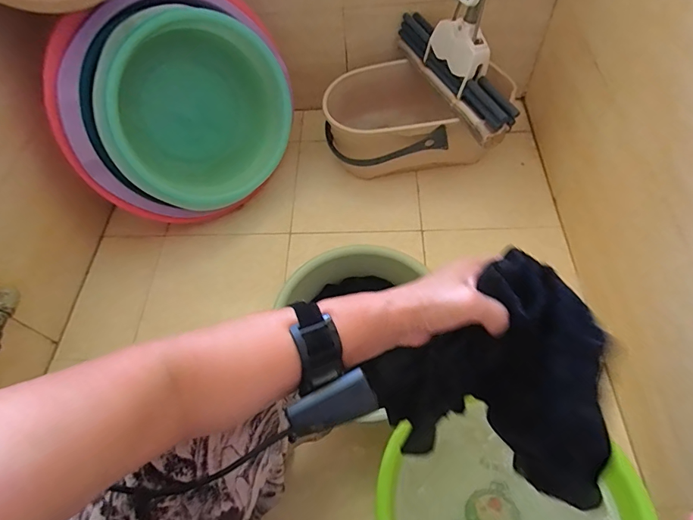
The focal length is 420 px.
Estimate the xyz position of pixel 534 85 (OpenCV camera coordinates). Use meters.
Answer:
(0.469, -0.437, 1.054)

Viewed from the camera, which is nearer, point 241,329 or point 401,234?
point 241,329

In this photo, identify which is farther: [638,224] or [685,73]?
[638,224]

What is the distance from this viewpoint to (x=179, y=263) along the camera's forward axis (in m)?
0.945

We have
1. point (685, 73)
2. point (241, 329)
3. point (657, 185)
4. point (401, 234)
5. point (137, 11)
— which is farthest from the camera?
point (401, 234)

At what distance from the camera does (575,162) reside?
0.874 metres

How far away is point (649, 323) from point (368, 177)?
60.7cm

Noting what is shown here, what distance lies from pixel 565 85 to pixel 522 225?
310mm

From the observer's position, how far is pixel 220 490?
0.365 metres

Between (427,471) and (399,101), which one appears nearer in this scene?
(427,471)

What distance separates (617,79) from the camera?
0.710 meters

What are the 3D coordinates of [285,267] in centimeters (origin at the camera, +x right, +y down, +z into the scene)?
(-13.6, 1.6, 93.3)

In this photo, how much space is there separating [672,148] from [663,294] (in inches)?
8.03

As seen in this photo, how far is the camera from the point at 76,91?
0.733 metres

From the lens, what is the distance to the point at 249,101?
910 millimetres

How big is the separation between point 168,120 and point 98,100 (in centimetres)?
13.4

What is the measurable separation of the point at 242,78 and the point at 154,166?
0.267m

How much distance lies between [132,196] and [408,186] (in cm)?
60.1

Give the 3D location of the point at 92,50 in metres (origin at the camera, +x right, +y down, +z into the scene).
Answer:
(-0.445, -0.368, 0.712)

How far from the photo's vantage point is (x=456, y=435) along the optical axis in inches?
26.03

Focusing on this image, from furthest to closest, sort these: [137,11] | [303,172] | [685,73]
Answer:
[303,172] → [137,11] → [685,73]

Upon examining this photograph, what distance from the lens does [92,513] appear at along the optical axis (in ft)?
1.160

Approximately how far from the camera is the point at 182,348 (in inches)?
12.17
